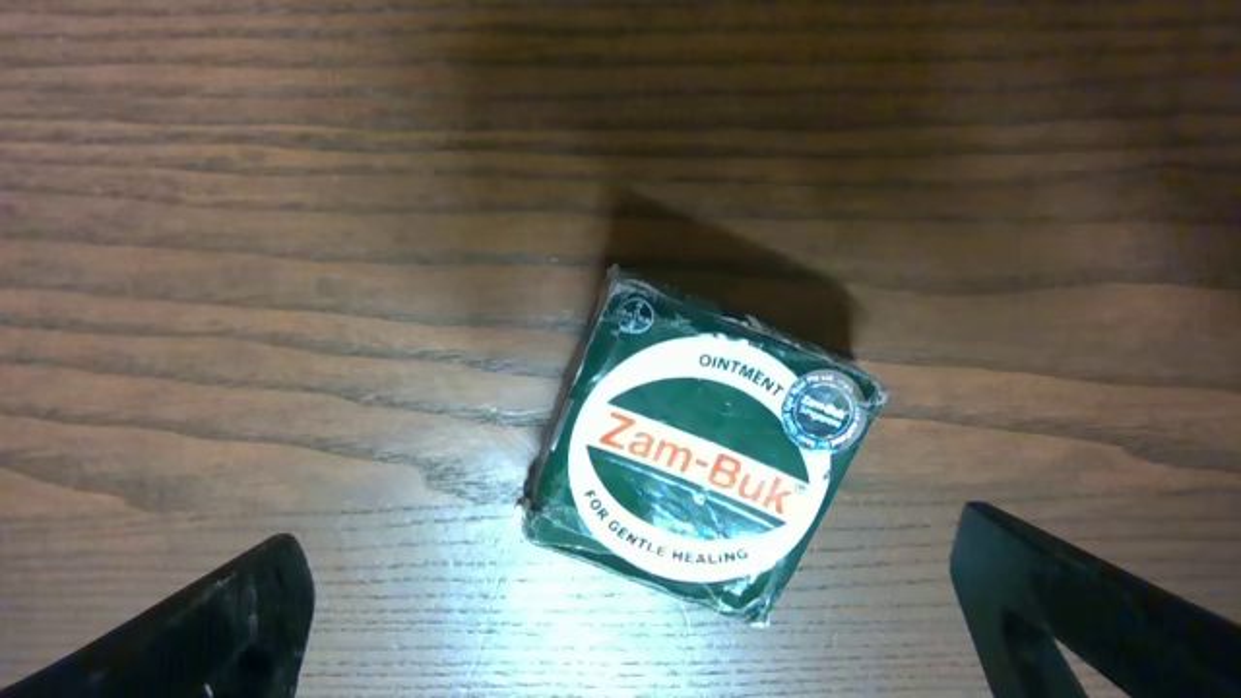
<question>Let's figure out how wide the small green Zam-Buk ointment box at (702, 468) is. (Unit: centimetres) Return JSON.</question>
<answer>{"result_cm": 6}</answer>
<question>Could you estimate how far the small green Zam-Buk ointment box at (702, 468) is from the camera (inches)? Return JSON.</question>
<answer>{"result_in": 5}</answer>
